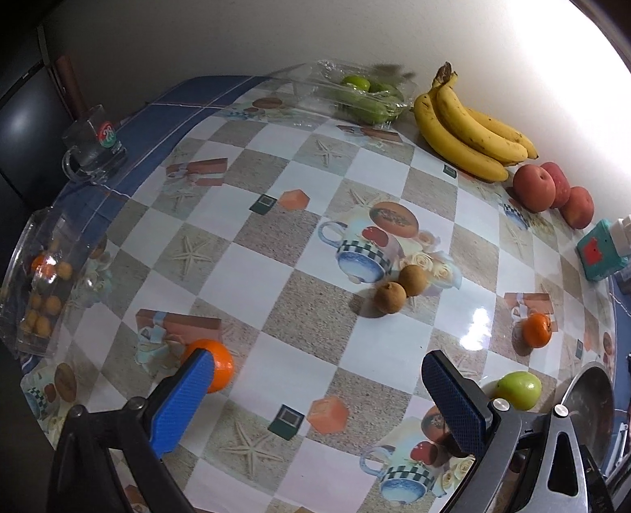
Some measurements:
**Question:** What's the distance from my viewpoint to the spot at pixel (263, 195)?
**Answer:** around 26.0 cm

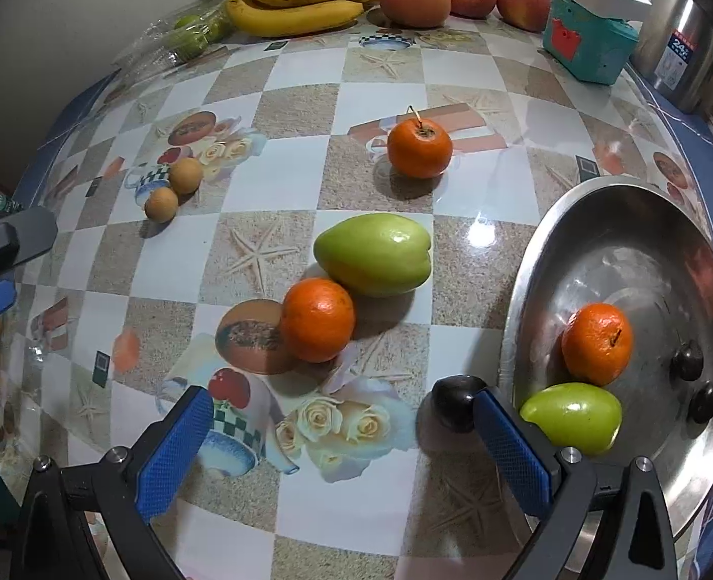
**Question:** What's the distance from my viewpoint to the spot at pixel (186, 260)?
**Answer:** around 17.9 cm

